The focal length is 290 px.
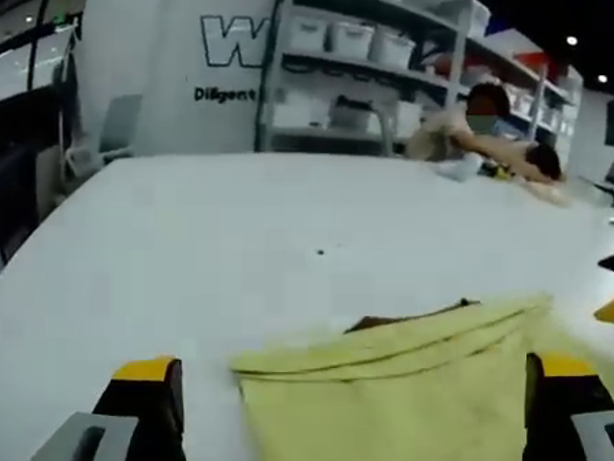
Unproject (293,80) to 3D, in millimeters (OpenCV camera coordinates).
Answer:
(-162, -1301, 2299)

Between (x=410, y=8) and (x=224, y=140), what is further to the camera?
(x=224, y=140)

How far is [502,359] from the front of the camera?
19.5 centimetres

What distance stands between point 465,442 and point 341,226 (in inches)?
13.75

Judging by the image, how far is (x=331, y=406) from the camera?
170 mm

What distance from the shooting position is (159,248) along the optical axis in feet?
1.129

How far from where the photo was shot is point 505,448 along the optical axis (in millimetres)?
119

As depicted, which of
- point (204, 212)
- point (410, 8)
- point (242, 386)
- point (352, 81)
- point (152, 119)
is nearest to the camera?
point (242, 386)

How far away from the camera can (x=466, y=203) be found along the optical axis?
0.627 metres

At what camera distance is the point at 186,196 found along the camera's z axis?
51.0 cm

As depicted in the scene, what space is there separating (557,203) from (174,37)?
2.731 meters

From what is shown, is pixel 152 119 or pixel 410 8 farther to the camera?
pixel 152 119

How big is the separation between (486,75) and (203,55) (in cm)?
261.7

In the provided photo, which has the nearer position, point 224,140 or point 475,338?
point 475,338

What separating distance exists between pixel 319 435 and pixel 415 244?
0.320 m

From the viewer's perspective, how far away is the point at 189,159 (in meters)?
0.757

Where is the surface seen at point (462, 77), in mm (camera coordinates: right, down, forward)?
(1523, -1585, 2349)

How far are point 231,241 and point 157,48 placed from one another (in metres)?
2.333

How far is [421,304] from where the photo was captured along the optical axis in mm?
282

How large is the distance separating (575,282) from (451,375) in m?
0.340

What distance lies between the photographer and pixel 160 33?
1730 mm

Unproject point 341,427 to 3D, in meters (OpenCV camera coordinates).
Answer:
(0.016, 0.126, 0.155)

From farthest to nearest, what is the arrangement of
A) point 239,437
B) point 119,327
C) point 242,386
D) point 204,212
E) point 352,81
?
point 352,81
point 204,212
point 119,327
point 242,386
point 239,437
